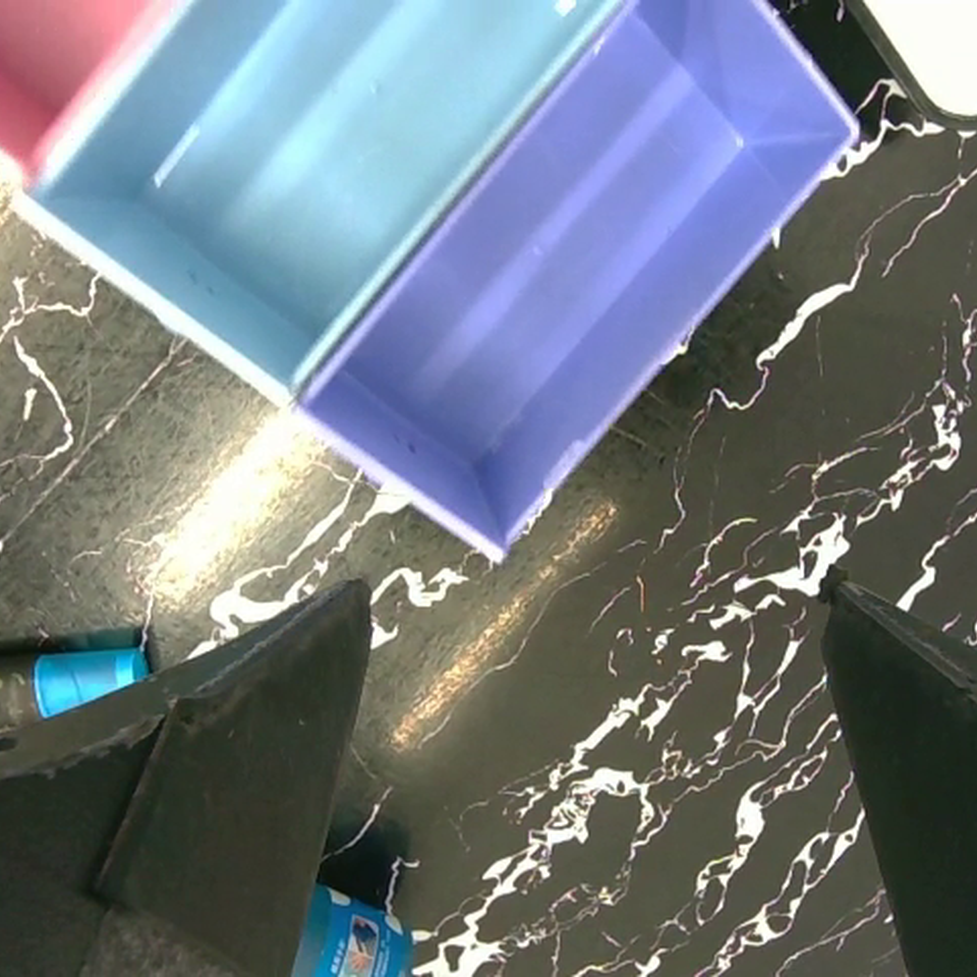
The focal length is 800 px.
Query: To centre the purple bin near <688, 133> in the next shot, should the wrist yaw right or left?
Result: right
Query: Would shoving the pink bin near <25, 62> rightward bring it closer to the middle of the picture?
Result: yes
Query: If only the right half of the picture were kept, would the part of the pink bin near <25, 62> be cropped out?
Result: yes
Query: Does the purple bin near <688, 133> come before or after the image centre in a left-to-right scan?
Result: after
